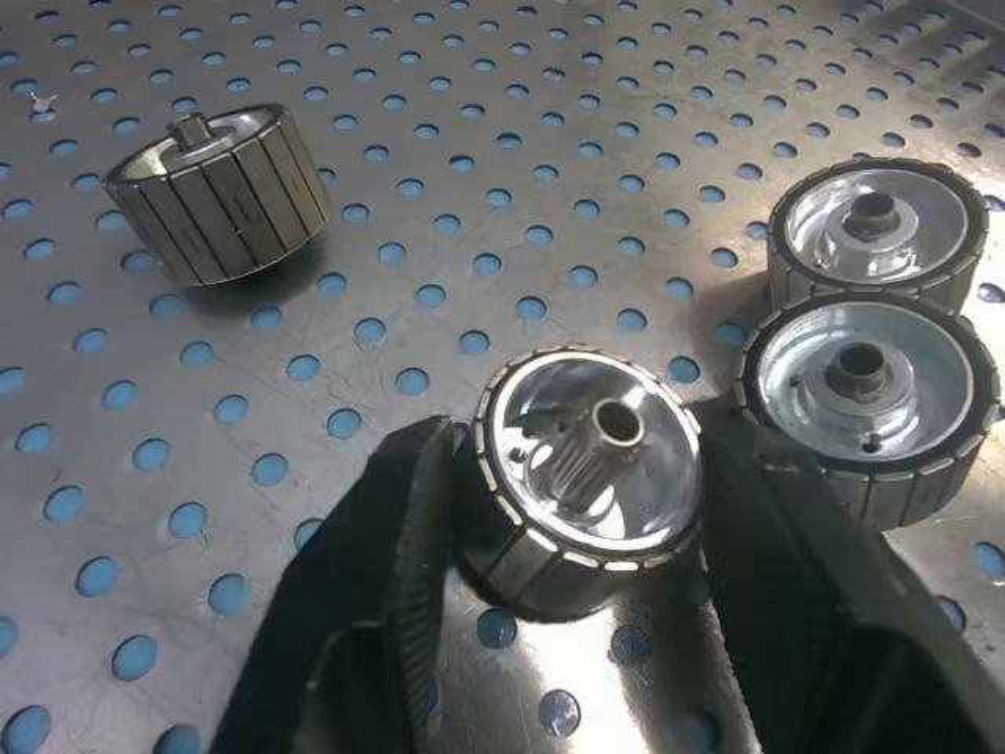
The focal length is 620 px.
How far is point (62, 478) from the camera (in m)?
0.105
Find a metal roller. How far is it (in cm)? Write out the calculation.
Pixel: (222, 197)
Opposite edges: (138, 233), (308, 152)
Apparent size = √((308 - 138)² + (233 - 152)²) = 188 px
Physical size ≈ 3.4 cm
Depth = focal length × physical size / apparent size = 620 × 3.4 / 188 = 11.2 cm
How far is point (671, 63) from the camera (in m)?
0.181
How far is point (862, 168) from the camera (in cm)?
12.1
